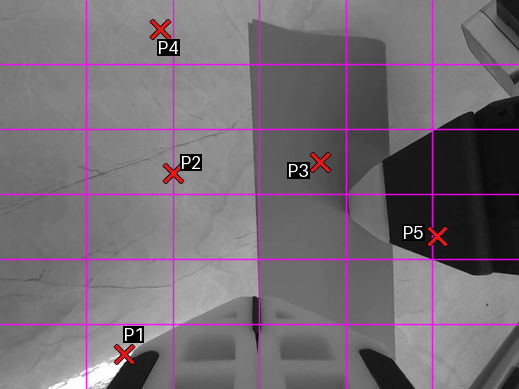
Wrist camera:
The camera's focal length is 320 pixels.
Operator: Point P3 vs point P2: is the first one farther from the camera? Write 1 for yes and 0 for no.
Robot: 1
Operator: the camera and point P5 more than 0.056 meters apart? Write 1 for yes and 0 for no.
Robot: 1
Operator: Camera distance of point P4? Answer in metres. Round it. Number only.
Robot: 0.13
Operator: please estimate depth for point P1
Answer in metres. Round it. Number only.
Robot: 0.12
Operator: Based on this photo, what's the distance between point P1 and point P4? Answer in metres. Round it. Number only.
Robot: 0.13
